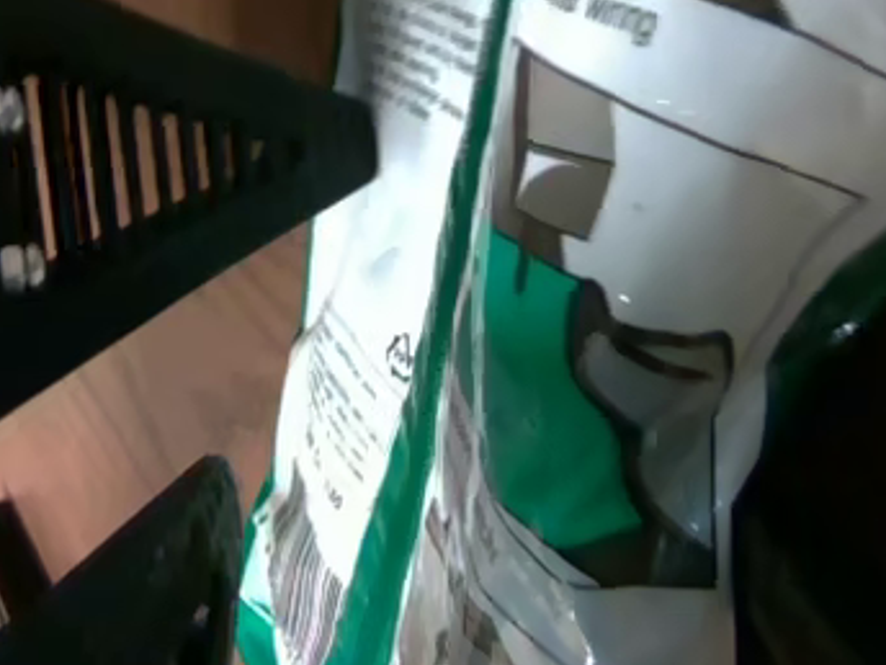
gripper-frame vertical shift to the barcode = 5.4 cm down
the barcode forward offset from the gripper tips along the gripper's pointing direction = 3.9 cm
